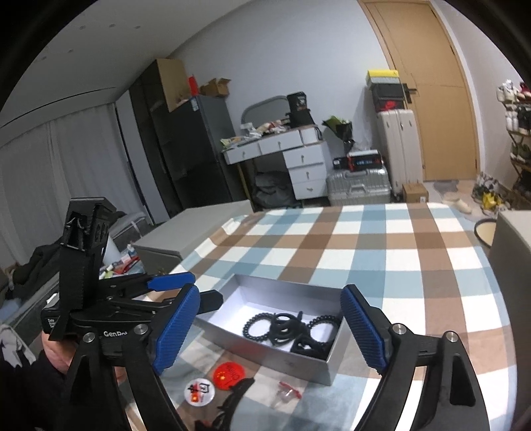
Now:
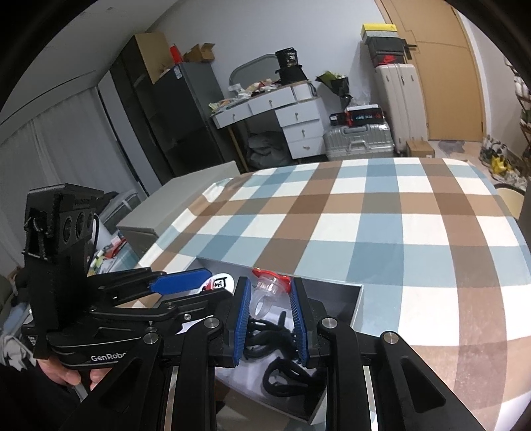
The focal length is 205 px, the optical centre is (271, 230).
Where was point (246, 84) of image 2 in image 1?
[257, 123]
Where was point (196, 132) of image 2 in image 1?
[206, 165]
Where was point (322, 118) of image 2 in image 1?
[326, 162]
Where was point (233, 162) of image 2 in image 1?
[248, 201]
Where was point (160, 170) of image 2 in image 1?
[167, 197]
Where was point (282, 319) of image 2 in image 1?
[300, 316]
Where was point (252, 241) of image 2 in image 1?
[269, 268]
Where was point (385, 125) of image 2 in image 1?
[383, 170]
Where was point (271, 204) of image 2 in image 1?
[284, 240]
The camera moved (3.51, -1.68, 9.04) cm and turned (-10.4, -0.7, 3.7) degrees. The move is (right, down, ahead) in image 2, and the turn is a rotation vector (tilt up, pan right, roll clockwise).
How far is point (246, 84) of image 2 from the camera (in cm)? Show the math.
Match in image 1: (257, 123)
Lens distortion: too large to triangulate
Estimated depth ≈ 167.1 cm
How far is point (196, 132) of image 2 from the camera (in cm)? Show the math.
Match in image 1: (206, 165)
Lens distortion: too large to triangulate
Estimated depth ≈ 179.0 cm
